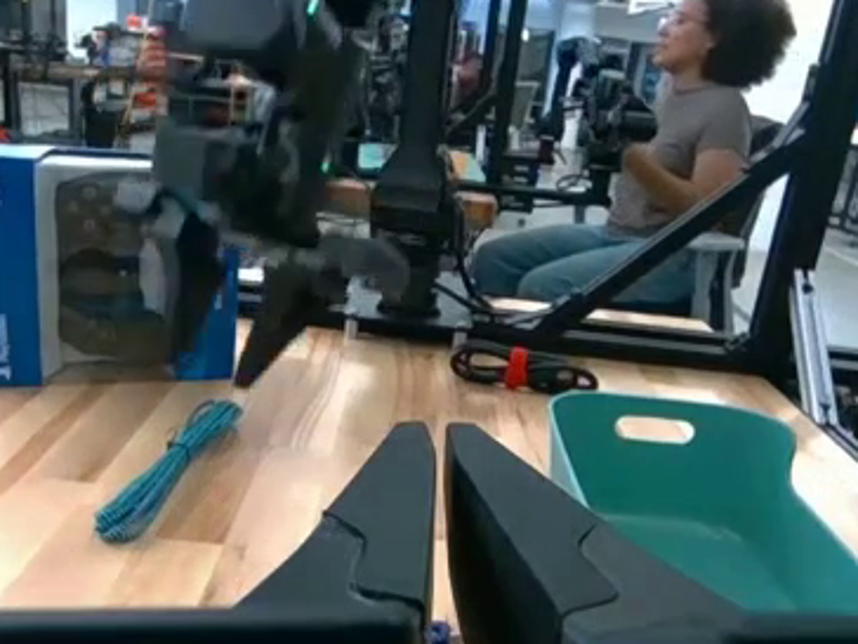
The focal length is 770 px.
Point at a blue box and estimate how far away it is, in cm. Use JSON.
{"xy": [81, 333], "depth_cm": 57.0}
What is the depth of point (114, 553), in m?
0.388
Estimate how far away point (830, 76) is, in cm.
65.8
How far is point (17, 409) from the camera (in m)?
0.518
